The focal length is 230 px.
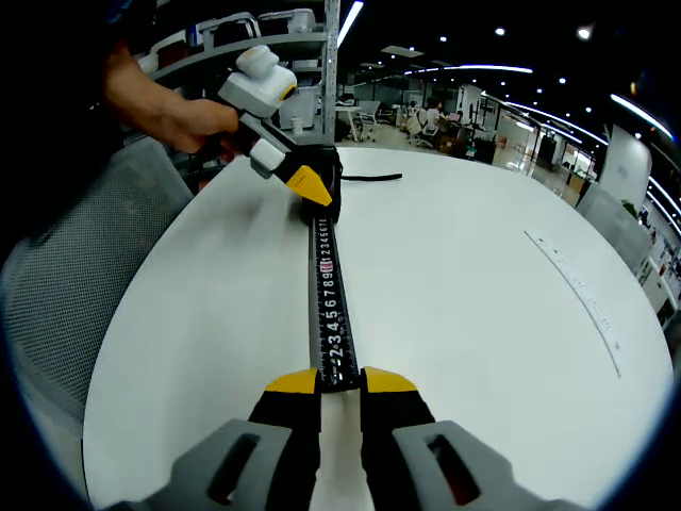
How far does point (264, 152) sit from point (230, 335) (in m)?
0.169

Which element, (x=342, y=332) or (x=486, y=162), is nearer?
(x=342, y=332)

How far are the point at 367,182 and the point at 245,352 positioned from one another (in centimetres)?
32.8

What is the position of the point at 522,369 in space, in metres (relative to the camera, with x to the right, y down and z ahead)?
(0.145, 0.087, 0.125)

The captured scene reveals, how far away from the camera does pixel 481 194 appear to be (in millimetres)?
390

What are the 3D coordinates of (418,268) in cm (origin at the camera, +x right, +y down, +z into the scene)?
(7.2, 0.5, 21.2)

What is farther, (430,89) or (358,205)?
(430,89)

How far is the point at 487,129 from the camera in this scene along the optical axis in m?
3.970

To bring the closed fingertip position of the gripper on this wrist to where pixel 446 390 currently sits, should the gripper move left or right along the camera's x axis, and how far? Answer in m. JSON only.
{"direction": "right", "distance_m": 0.064}

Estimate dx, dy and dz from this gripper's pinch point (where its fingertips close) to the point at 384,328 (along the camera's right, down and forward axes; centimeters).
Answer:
(2.5, -1.3, 3.6)

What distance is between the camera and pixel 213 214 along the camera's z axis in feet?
0.931

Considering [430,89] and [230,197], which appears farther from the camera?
[430,89]

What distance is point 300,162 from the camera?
0.209 m

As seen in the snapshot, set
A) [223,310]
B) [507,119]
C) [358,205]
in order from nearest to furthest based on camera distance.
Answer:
[223,310] < [358,205] < [507,119]

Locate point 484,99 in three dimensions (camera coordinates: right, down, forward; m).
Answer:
(3.617, -4.260, 3.818)

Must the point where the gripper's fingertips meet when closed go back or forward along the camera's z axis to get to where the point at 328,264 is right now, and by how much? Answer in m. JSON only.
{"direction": "forward", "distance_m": 0.067}

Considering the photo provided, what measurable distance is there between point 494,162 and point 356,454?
5.680 metres

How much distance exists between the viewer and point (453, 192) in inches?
14.81

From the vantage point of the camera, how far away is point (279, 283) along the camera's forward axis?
0.191 metres

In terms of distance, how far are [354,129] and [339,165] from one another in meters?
4.313

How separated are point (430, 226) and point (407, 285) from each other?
11.8 centimetres

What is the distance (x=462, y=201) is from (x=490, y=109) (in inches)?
248.15

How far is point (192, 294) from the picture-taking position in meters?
0.174

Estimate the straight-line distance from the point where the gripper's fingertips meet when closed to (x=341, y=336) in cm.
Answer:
2.1

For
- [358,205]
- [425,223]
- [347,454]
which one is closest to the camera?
[347,454]

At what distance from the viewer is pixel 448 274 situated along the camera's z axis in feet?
0.683

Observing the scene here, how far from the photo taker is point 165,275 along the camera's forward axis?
189 mm
